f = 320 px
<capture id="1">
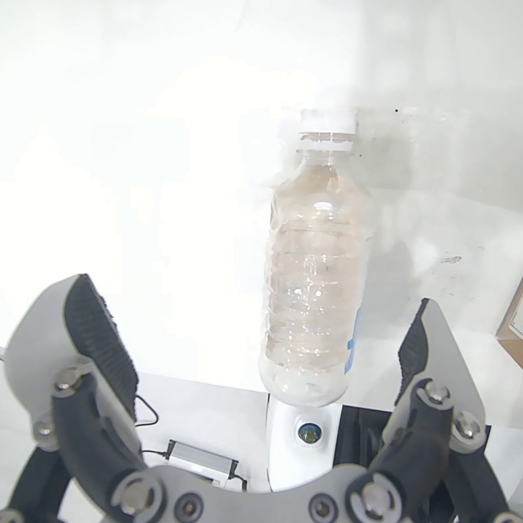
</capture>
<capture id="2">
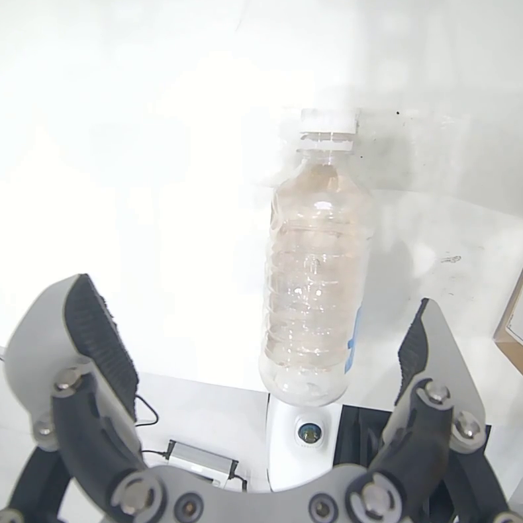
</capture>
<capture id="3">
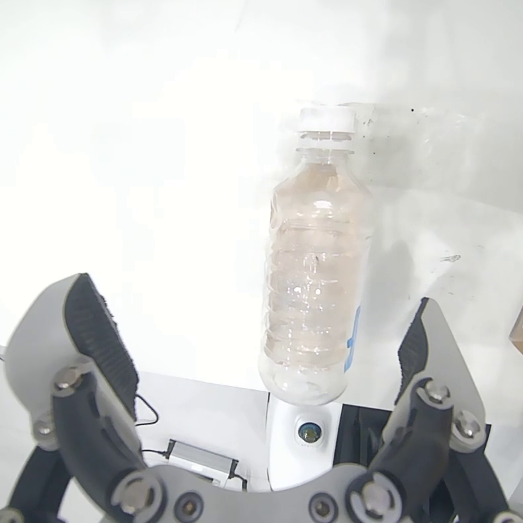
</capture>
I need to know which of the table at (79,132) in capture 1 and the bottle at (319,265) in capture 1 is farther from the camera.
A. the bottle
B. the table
B
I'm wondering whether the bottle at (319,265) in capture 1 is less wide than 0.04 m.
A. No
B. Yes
A
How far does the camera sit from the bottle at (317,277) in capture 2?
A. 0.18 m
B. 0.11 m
A
